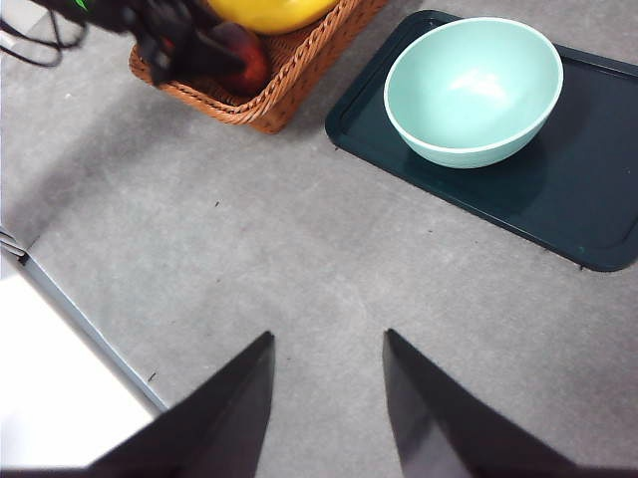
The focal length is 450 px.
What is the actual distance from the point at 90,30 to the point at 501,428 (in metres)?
0.71

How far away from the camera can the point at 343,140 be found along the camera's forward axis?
398 millimetres

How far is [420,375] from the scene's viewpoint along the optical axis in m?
0.09

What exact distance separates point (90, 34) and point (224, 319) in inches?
18.71

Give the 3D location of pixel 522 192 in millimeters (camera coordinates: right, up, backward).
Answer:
(144, 33, -332)

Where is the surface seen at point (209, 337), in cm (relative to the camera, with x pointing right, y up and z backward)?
(-9.4, -8.0, -36.2)

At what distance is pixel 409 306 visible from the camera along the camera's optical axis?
1.064 ft

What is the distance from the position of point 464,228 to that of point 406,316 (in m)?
0.08

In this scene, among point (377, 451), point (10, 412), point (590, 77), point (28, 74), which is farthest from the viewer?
point (28, 74)

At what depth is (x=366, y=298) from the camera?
33.6 centimetres

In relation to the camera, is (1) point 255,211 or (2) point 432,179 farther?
(1) point 255,211

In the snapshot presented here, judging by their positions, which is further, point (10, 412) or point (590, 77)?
point (10, 412)

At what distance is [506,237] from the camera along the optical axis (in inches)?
12.79

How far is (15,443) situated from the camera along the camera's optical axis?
1.223ft

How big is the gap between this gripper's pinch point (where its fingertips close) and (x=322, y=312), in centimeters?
22.0

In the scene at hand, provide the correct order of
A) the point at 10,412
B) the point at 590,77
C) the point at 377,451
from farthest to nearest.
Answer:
1. the point at 10,412
2. the point at 590,77
3. the point at 377,451

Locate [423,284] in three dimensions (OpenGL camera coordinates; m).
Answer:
(0.070, -0.034, -0.328)

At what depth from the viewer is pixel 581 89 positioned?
0.35 m

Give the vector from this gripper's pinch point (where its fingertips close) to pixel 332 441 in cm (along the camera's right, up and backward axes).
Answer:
(0.3, -10.7, -17.8)

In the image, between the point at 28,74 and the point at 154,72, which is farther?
the point at 28,74

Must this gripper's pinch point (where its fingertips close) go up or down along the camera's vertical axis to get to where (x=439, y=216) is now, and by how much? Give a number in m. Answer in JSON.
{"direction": "up", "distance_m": 0.046}

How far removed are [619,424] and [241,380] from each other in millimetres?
263

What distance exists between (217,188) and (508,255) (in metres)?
0.26

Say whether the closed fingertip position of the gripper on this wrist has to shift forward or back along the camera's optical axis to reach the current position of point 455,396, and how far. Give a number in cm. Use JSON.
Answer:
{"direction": "back", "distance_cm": 3.8}

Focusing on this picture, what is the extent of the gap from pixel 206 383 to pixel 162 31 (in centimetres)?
34.8

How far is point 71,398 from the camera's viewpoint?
1.231ft

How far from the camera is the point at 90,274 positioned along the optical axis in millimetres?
427
